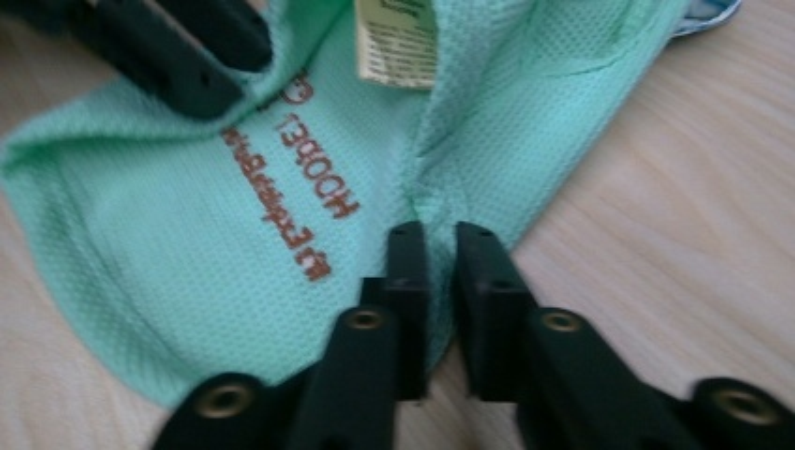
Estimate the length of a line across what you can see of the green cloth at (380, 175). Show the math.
Actual span ≈ 15.1 cm
Endpoints: (26, 234), (592, 141)
Apparent span = √((592 - 26)² + (234 - 141)²) = 574 px
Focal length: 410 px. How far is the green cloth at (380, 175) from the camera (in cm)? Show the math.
Depth = focal length × actual span / apparent span = 410 × 15.1 / 574 = 10.8 cm
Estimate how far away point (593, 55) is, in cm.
13.0
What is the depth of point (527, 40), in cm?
12.9
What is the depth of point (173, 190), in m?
0.114
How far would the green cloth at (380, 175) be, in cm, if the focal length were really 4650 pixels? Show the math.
Depth = focal length × actual span / apparent span = 4650 × 15.1 / 574 = 122.3 cm
